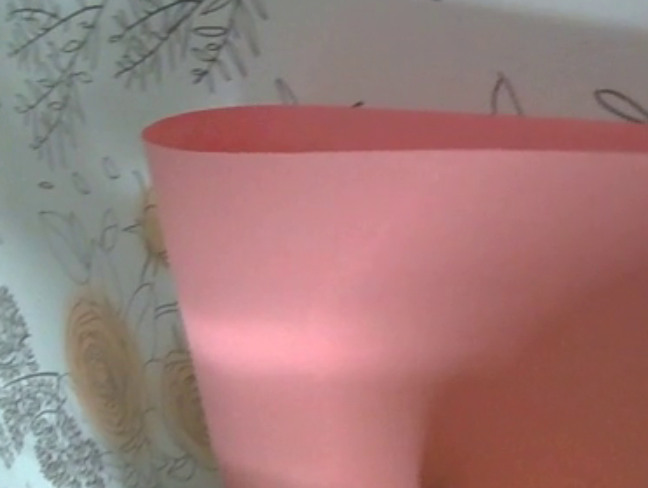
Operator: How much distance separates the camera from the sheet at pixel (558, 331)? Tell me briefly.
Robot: Roughly 7.4 cm from the viewpoint.
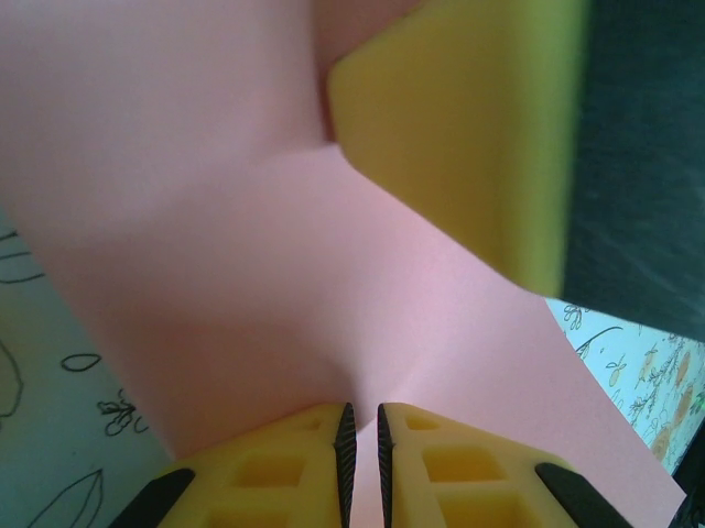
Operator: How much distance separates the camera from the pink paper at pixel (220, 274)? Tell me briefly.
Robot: Roughly 7.0 cm from the viewpoint.
